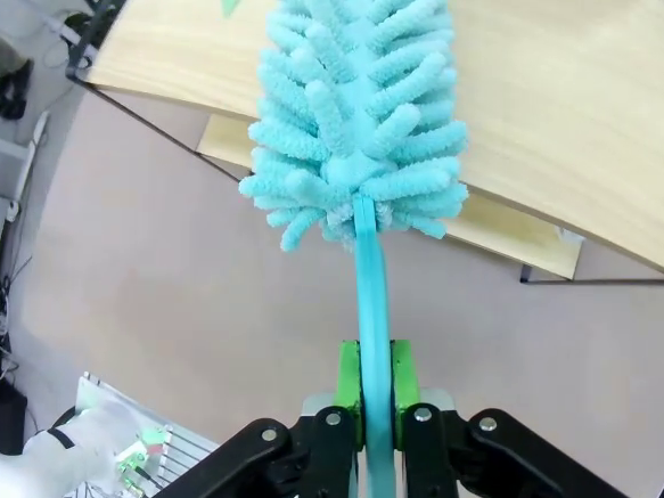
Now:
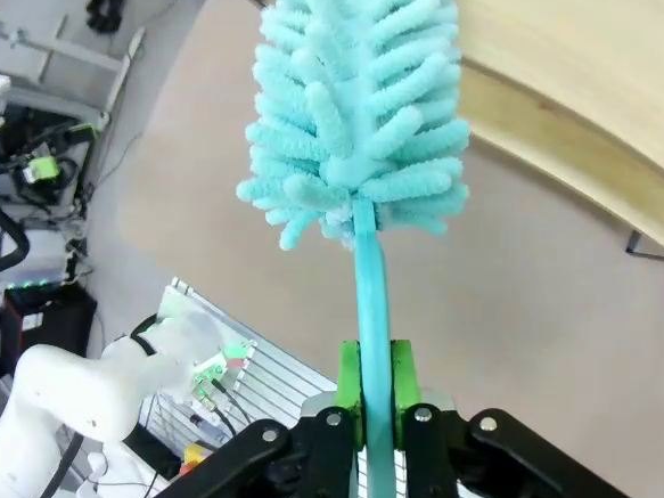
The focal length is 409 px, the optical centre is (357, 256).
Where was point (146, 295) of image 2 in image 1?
[70, 388]
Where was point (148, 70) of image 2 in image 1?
[53, 156]
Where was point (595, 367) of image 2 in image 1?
[510, 402]
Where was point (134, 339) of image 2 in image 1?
[51, 432]
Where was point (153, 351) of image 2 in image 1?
[71, 444]
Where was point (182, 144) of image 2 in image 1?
[74, 233]
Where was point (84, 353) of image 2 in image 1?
[21, 452]
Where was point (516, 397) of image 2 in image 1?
hidden
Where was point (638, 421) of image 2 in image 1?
[569, 445]
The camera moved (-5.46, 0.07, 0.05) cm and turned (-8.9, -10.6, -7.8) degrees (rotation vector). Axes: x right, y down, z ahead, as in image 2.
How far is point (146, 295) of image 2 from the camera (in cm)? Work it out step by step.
Match in image 1: (70, 388)
Lens distortion: too large to triangulate
Estimated depth ≈ 182.9 cm
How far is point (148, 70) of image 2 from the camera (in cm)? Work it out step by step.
Match in image 1: (53, 156)
Lens distortion: too large to triangulate
Estimated depth ≈ 174.6 cm
